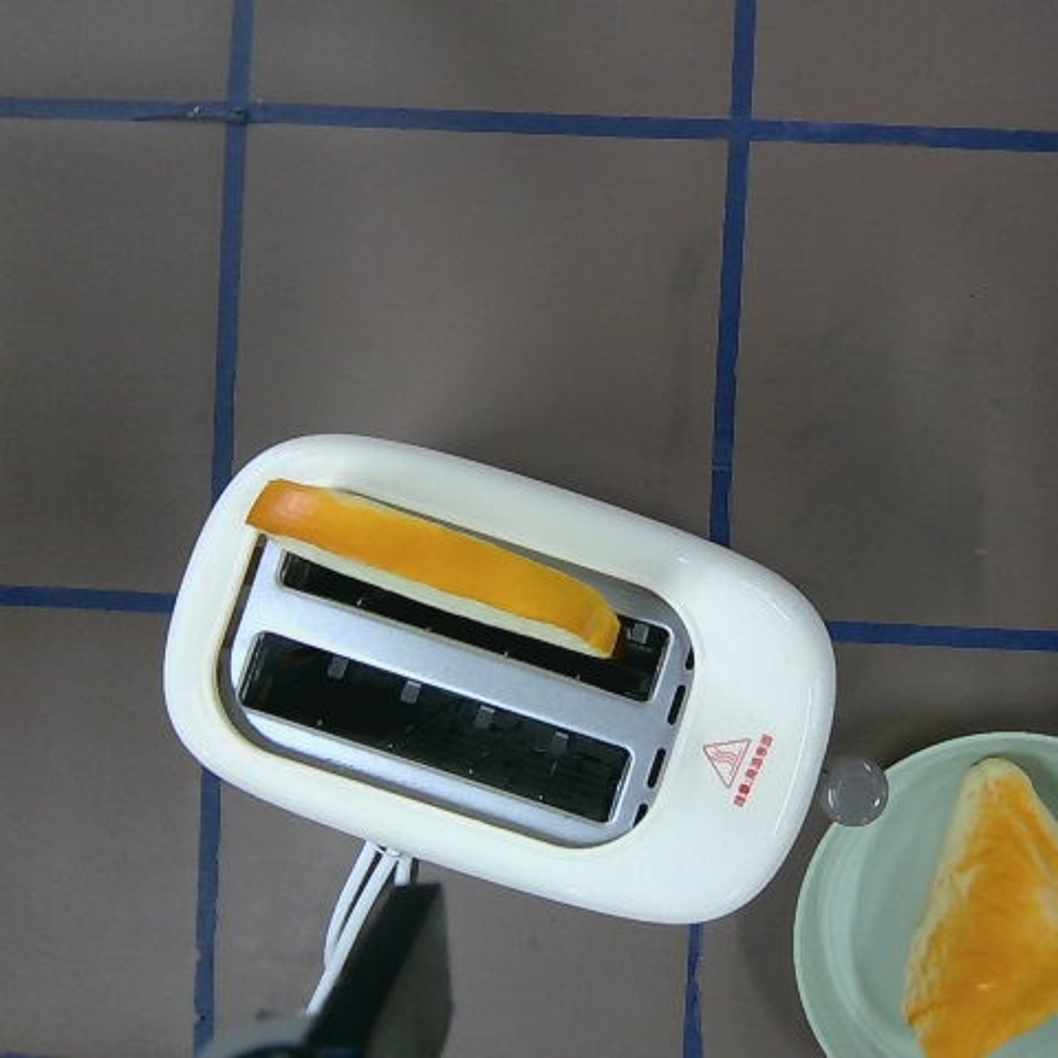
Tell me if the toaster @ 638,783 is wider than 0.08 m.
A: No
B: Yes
B
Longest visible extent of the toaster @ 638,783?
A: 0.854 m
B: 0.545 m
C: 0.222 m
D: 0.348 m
C
